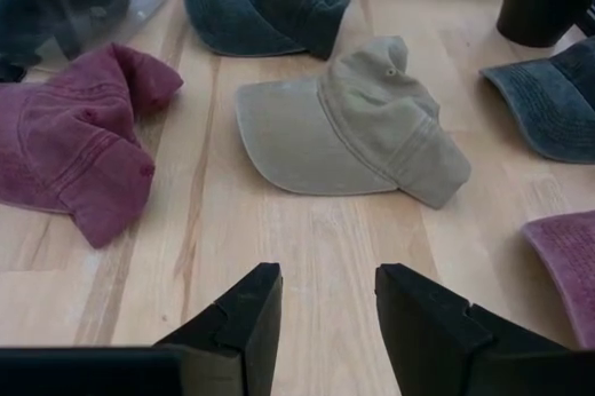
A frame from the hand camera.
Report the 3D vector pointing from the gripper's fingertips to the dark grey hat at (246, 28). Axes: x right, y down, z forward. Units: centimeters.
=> (-6.4, -22.7, 31.8)
